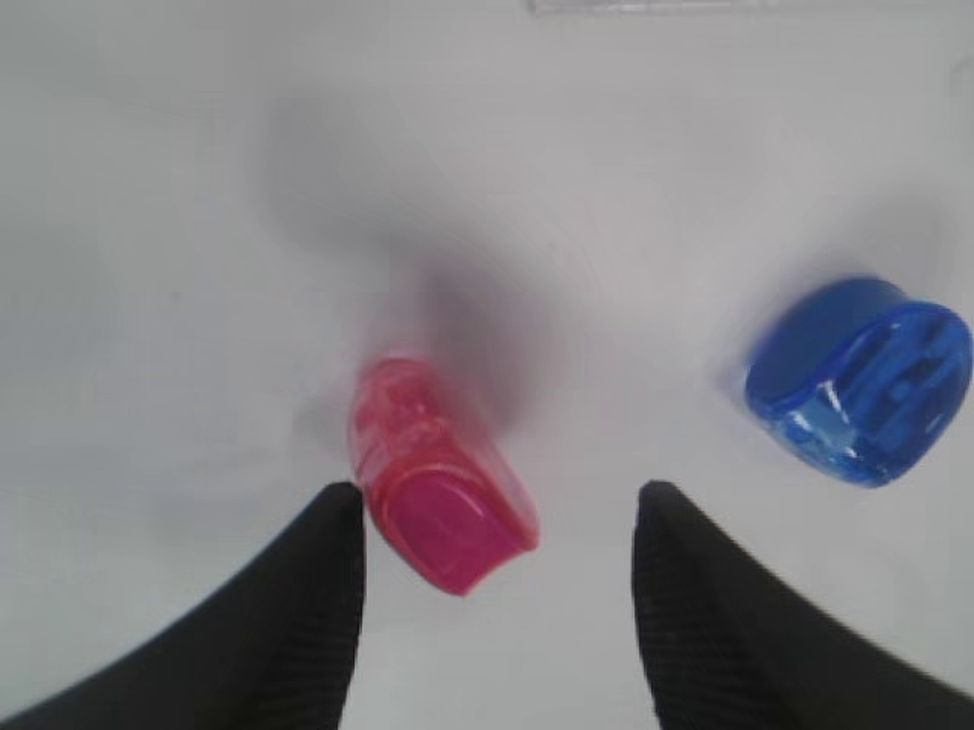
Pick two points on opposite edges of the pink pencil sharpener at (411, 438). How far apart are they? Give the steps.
True span ≈ 4.4 cm
Edges: (370, 365), (487, 575)
Apparent span = √((487 - 370)² + (575 - 365)²) = 240 px
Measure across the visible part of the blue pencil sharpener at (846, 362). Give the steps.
True span ≈ 3.9 cm
Edges: (783, 315), (941, 433)
Apparent span = √((941 - 783)² + (433 - 315)²) = 197 px
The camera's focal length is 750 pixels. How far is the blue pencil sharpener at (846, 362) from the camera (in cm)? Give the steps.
Distance = focal length · true span / apparent span = 750 · 3.9 / 197 = 14.8 cm
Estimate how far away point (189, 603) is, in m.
0.15
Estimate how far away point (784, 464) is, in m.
0.17
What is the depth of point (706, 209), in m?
0.14
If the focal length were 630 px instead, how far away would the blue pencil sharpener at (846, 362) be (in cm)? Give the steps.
Distance = focal length · true span / apparent span = 630 · 3.9 / 197 = 12.5 cm
